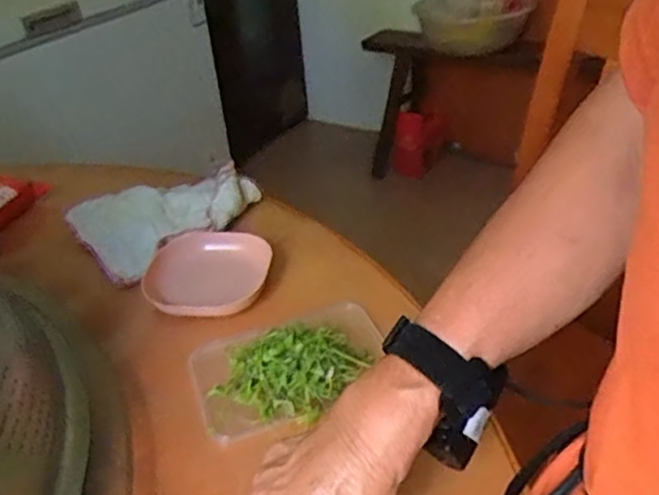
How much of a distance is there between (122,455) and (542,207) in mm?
362

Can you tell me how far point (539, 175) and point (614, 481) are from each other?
178 millimetres

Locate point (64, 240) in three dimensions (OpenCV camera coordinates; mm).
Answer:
(-321, -8, 739)

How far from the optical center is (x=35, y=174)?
862 millimetres

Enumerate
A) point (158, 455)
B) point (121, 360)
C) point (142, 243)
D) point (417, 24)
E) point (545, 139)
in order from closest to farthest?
1. point (158, 455)
2. point (121, 360)
3. point (142, 243)
4. point (545, 139)
5. point (417, 24)

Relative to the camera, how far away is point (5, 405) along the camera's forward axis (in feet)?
1.320

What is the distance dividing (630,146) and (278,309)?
398 mm

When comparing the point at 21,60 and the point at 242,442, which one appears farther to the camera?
the point at 21,60

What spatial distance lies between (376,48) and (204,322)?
2.053 m

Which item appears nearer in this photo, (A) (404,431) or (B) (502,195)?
(A) (404,431)

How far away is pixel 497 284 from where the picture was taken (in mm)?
343

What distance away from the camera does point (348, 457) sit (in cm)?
33.8

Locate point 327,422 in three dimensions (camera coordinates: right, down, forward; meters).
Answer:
(-0.001, 0.101, 0.357)

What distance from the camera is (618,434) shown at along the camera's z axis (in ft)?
0.758

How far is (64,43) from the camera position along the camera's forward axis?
178.0cm

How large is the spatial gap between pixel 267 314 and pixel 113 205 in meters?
0.281

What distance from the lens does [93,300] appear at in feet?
2.084

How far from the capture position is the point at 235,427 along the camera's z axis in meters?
0.495

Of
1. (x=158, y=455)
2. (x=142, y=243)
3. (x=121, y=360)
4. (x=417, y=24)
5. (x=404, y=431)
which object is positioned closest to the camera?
(x=404, y=431)

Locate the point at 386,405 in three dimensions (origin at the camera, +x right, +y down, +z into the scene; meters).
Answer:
(0.031, 0.087, 0.341)

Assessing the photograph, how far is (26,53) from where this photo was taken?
1.633m

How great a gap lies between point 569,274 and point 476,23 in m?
2.021

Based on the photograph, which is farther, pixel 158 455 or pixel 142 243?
pixel 142 243
